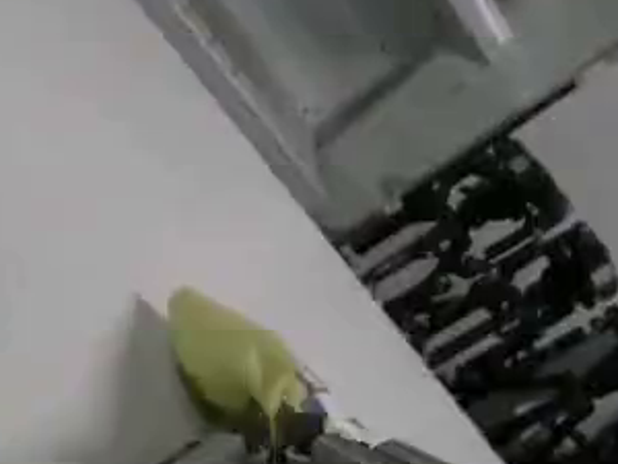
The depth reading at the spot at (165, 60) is 0.53 m.
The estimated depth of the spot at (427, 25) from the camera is 1.37 m.
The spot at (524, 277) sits 1.49 m from the camera.
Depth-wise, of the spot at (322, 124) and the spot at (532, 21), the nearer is the spot at (532, 21).
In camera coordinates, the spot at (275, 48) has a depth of 1.37 m.
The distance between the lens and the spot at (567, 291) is 1.42 m.
